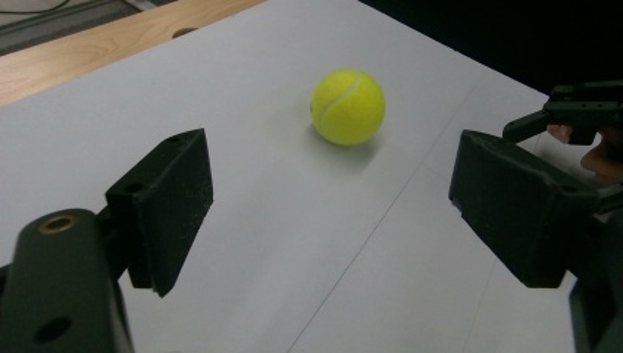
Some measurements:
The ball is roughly 2.5 in across.
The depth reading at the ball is 10.2 in.
